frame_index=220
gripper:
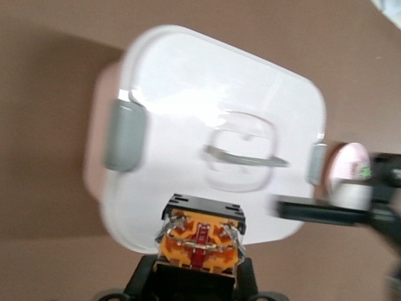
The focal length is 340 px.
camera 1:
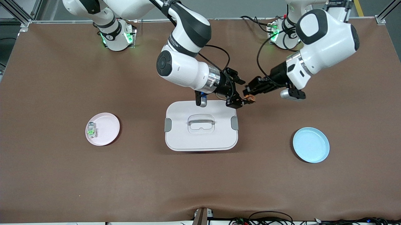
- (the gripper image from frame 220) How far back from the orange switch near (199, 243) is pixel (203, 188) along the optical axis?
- Roughly 9.6 inches.
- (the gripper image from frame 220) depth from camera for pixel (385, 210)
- Roughly 9.2 inches.
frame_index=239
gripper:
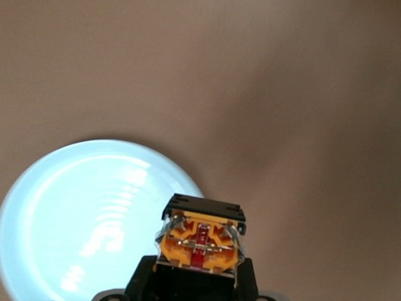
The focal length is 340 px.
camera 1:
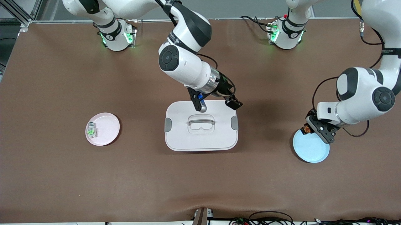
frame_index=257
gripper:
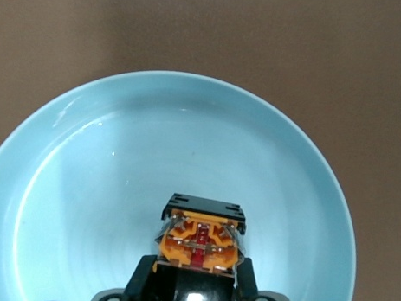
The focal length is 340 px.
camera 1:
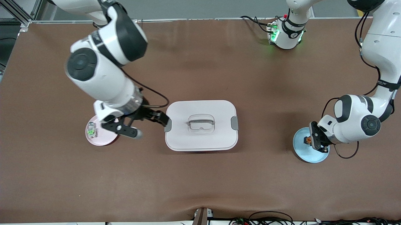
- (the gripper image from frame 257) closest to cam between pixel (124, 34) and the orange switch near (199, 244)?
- The orange switch near (199, 244).
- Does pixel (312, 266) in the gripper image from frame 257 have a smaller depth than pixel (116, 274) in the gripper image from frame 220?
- Yes.
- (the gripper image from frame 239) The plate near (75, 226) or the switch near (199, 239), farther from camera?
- The plate.
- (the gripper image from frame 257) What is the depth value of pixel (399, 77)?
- Roughly 6.8 inches.
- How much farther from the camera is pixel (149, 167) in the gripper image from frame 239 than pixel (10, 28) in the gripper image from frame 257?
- 4.9 inches.
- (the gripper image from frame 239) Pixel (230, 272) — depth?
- Roughly 5.3 inches.
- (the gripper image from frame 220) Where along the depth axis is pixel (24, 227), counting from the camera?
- Roughly 16.4 inches.
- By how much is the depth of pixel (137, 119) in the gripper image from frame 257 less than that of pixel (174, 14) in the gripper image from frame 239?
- 5.4 inches.
